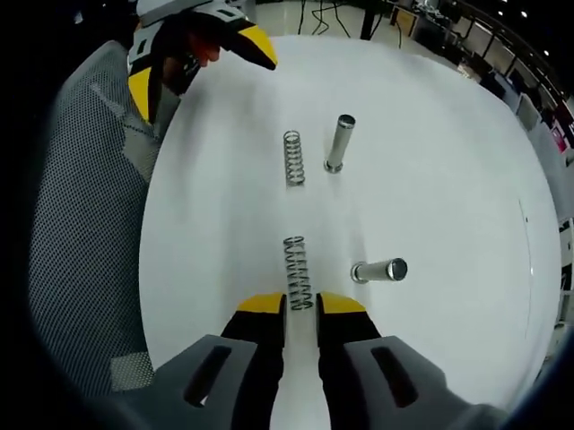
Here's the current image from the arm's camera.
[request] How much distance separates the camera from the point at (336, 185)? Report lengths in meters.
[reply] 0.157 m
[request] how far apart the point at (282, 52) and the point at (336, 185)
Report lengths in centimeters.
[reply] 29.6 cm
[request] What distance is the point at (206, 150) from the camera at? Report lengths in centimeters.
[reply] 17.6 cm
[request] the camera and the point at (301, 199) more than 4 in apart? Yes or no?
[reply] yes
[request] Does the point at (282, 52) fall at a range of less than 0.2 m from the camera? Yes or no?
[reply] no
